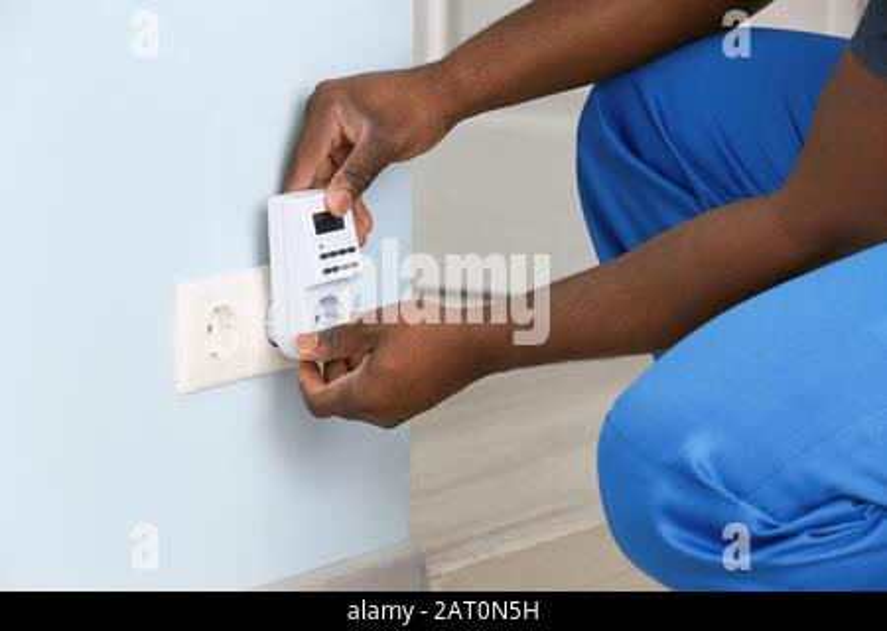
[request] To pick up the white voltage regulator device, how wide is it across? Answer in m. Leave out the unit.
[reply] 0.07
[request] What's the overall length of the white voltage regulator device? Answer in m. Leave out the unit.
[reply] 0.12
